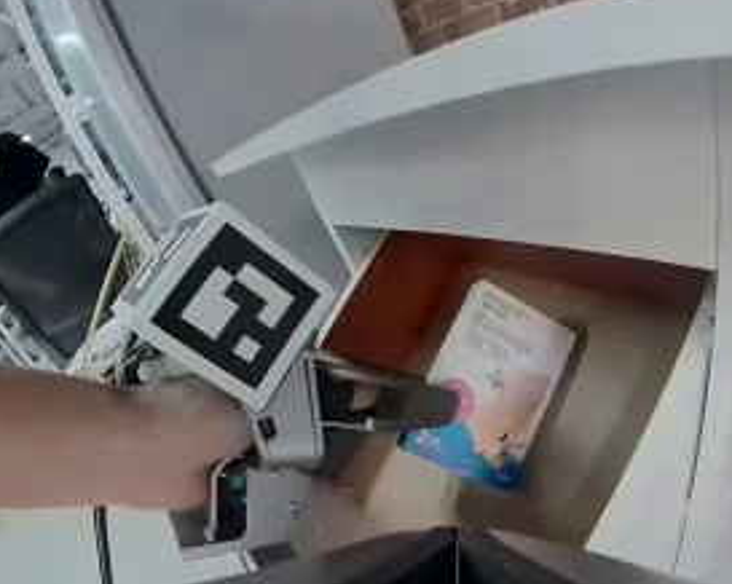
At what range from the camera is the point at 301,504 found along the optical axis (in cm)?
20.3

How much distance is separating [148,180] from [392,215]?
1.781ft

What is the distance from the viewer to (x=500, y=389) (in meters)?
0.268

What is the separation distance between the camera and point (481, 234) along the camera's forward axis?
0.205m

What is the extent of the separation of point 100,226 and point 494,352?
61.32 inches

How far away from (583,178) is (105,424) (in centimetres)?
22.3

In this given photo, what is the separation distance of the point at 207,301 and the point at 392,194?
0.129 meters

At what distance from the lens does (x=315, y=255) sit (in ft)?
2.431

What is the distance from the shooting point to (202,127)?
0.607 meters

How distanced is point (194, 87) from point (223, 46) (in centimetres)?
8.0

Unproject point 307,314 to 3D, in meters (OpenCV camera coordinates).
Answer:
(-0.026, 0.010, 0.185)

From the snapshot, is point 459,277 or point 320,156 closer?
point 320,156

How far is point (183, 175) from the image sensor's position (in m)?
0.604

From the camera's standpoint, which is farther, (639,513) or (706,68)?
(639,513)

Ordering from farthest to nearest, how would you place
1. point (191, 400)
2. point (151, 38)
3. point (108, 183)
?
point (108, 183)
point (151, 38)
point (191, 400)

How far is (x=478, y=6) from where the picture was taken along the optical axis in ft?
2.201

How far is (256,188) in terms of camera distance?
0.667 metres

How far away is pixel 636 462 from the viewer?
13.2 centimetres

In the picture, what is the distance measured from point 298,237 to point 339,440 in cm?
53.7

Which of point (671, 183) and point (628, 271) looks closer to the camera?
point (671, 183)

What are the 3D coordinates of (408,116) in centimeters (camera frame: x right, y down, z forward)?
(1.8, -8.5, 19.2)

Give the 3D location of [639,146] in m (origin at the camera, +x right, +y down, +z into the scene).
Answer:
(0.084, -0.050, 0.110)

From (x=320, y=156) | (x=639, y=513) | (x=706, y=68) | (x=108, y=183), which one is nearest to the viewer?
(x=706, y=68)
